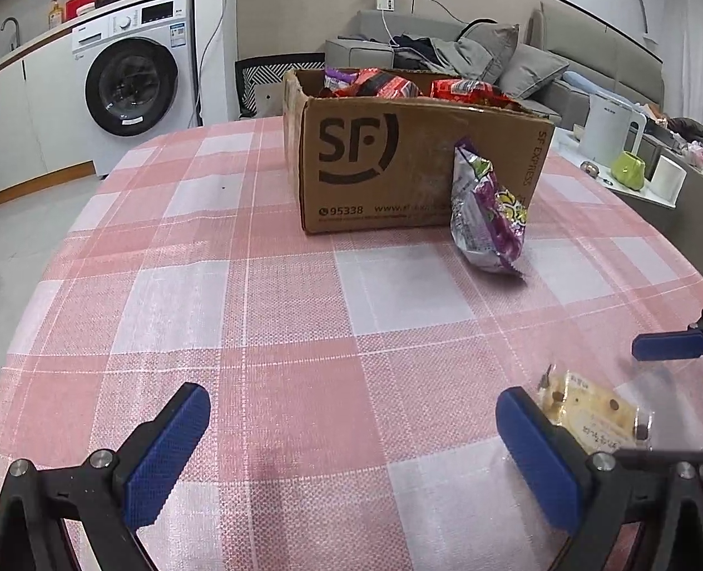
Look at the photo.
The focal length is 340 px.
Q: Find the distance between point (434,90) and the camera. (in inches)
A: I'd estimate 12.8 in.
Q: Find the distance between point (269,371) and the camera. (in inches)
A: I'd estimate 8.7 in.
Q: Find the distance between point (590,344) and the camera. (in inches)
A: I'd estimate 9.6 in.
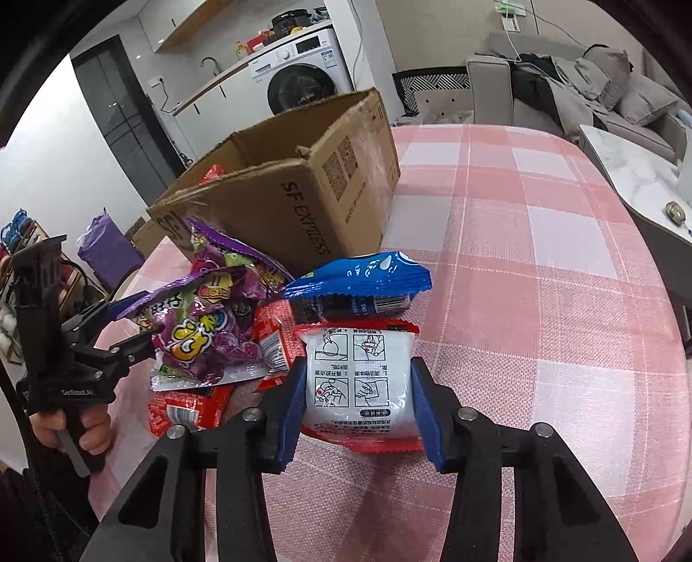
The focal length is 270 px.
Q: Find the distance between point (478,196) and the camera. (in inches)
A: I'd estimate 9.4 in.
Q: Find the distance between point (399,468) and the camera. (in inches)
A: I'd estimate 4.8 in.
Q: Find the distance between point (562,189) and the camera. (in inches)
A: I'd estimate 8.5 in.
